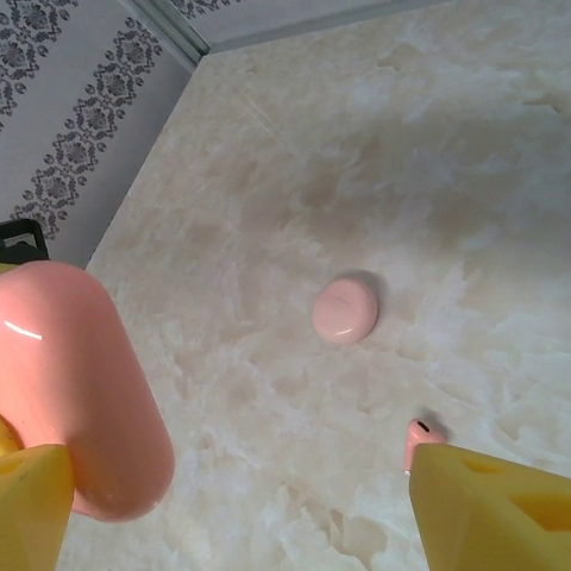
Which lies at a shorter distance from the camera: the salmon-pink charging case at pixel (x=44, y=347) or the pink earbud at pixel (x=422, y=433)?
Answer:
The salmon-pink charging case is nearer.
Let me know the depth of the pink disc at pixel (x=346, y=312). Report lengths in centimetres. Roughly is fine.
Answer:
33 centimetres, roughly.
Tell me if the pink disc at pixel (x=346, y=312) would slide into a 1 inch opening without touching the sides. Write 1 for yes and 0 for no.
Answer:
0
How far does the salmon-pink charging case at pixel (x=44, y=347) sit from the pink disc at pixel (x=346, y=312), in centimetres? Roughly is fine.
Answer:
About 26 centimetres.
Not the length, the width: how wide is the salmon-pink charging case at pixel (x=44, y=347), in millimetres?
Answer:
Probably around 31 millimetres.
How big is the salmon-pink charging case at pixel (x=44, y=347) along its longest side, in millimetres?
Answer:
I'd guess 58 millimetres.
